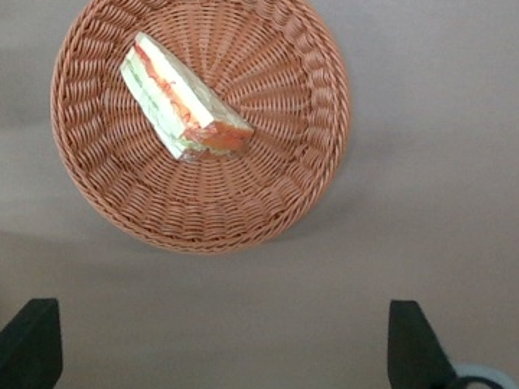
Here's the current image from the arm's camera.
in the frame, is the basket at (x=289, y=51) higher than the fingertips Yes
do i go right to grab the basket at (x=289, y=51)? Yes
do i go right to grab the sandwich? No
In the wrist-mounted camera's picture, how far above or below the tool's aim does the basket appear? Up: 6.3 centimetres
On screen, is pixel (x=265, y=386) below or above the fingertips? Below
